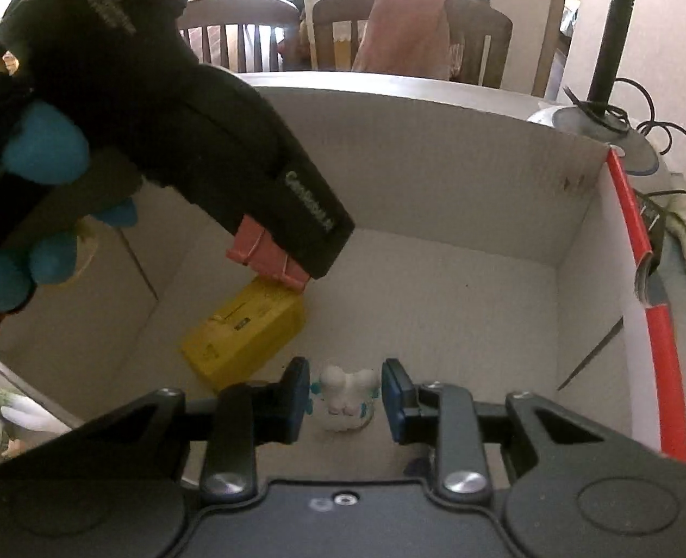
* **depth order the yellow box at pixel (241, 330) vs the spot at pixel (451, 328) - farther:** spot at pixel (451, 328)
* **viewer distance to the spot at pixel (625, 159) (meters):** 0.32
* **the spot at pixel (434, 249) depth estimate (meters):** 0.29
